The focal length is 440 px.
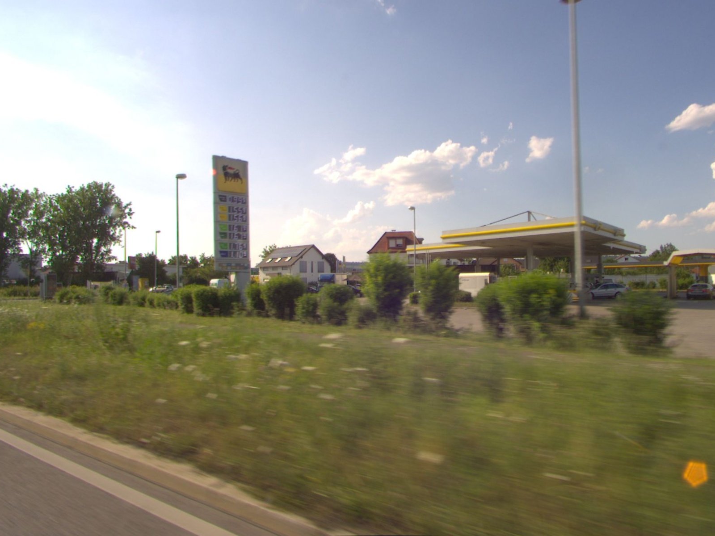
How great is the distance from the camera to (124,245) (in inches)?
3195

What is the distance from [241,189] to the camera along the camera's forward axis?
2051 centimetres

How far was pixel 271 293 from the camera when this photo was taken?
54.0 feet

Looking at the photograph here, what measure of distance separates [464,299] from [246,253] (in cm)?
1848

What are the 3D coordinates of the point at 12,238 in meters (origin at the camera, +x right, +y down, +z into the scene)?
(-60.55, -4.90, 81.32)

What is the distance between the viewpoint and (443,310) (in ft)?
40.1

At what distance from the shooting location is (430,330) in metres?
11.8

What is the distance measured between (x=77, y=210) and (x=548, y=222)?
7041 cm

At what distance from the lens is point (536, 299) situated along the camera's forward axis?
370 inches

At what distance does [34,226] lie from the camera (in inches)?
2878

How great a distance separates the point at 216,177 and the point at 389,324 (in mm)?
11537

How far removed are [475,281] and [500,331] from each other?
1185 inches

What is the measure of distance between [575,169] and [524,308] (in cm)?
329

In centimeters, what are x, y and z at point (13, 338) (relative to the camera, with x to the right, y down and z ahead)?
(-712, 141, 953)

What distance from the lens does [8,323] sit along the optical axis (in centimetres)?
1035

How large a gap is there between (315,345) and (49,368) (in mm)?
3998

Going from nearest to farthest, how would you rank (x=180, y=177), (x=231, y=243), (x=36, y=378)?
(x=36, y=378), (x=231, y=243), (x=180, y=177)

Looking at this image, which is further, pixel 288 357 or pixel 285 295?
pixel 285 295

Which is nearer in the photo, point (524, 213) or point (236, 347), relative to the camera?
point (236, 347)

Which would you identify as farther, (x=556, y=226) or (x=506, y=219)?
(x=506, y=219)

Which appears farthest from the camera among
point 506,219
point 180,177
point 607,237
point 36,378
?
point 506,219

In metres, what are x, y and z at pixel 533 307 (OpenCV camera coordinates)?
(3.91, 0.84, 9.49)

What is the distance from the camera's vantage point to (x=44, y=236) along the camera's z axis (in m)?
72.3
